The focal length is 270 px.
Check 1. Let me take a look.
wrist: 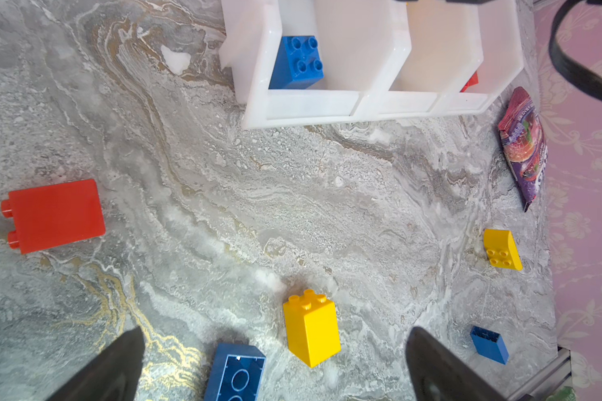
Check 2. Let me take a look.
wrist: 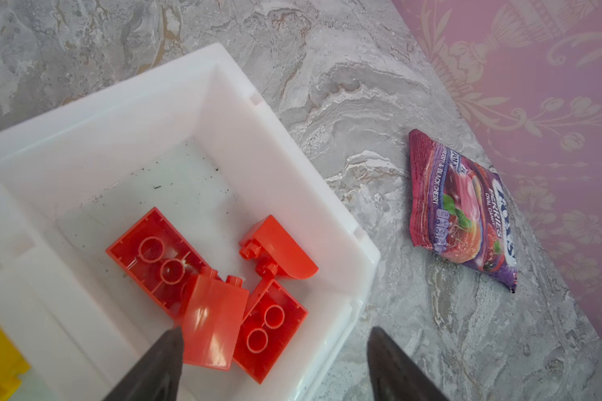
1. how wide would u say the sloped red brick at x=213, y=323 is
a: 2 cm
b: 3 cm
b
